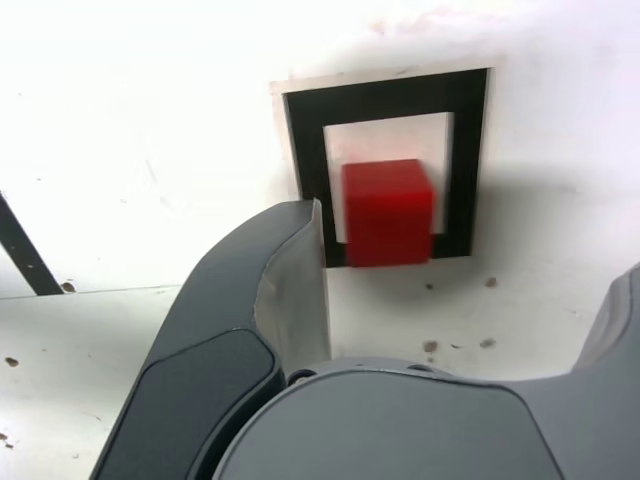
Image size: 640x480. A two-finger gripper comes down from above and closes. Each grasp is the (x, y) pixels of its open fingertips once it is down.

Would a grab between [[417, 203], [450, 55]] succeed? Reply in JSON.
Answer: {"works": false, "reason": "finger_hits_object"}

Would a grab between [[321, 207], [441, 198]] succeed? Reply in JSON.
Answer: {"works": true}

